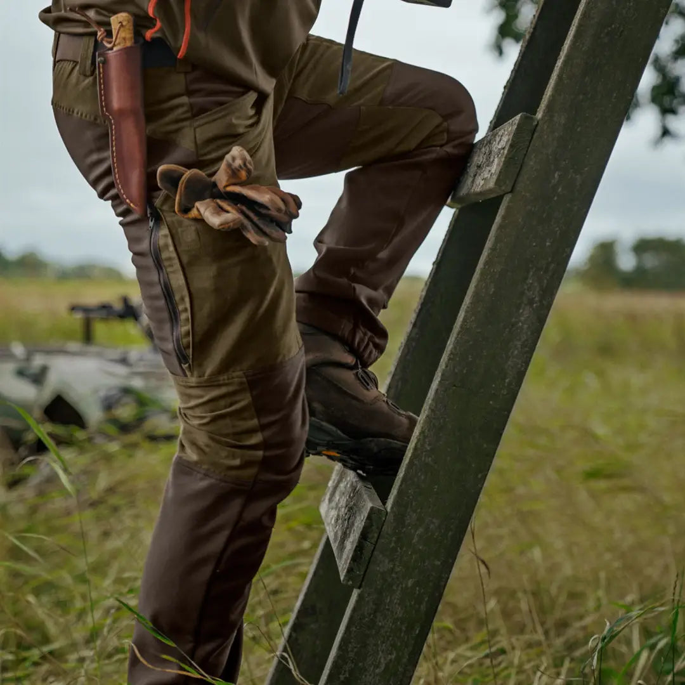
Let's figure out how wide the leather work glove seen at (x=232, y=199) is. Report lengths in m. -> 0.11 m.
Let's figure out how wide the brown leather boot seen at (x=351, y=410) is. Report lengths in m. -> 0.13 m.
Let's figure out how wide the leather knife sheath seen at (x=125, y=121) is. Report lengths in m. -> 0.05 m.
